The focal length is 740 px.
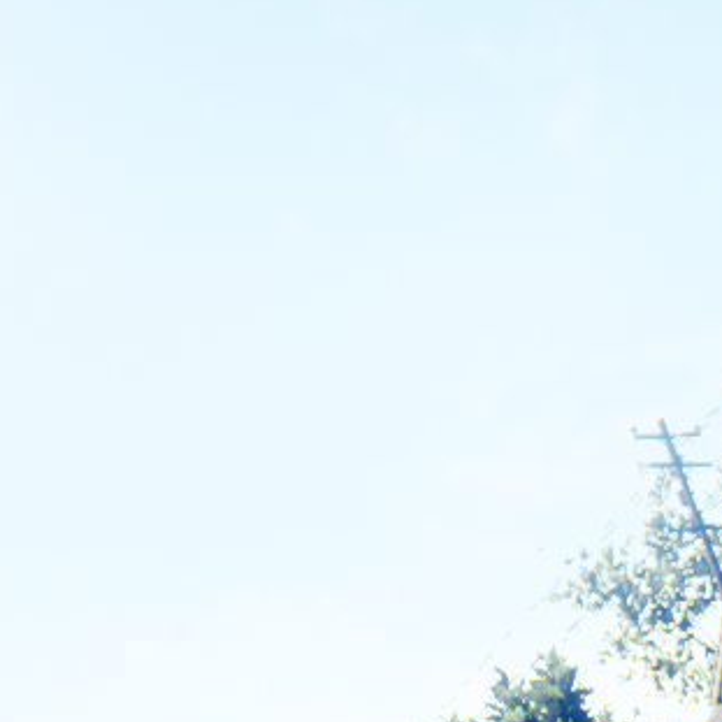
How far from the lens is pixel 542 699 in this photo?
99.9 feet

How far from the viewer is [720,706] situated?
118 ft

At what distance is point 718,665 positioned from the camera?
2644 cm

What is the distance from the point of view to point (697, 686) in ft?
161
